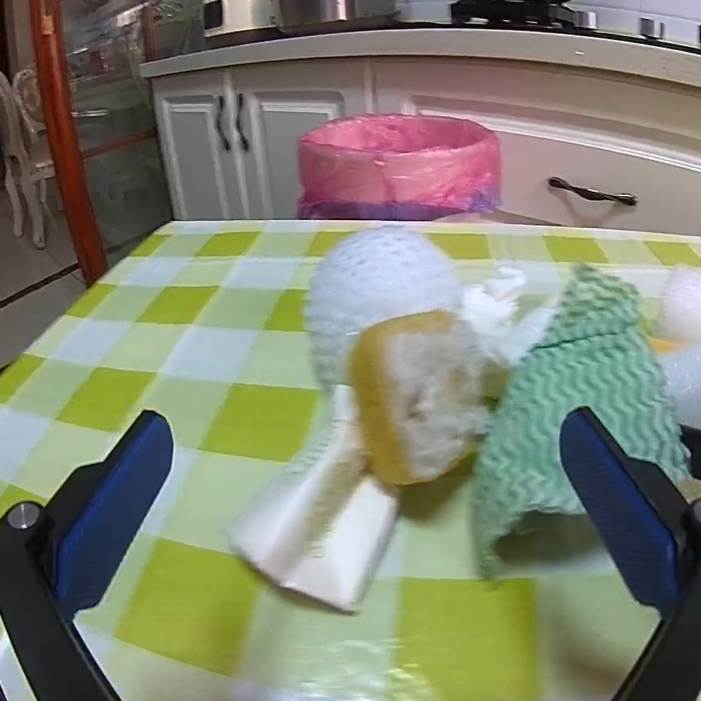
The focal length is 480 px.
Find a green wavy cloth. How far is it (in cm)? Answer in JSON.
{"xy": [592, 358], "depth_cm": 18.0}
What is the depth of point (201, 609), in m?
0.152
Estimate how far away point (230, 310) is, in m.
0.352
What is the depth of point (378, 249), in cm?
24.1
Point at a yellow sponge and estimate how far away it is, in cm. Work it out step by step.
Position in the image: (413, 368)
Edges: (358, 411), (481, 381)
Size in pixels = √((481 − 358)² + (411 − 381)²) = 127 px
True size ≈ 4.9 cm
Distance from the camera = focal length × true size / size in pixels = 480 × 4.9 / 127 = 18.5 cm
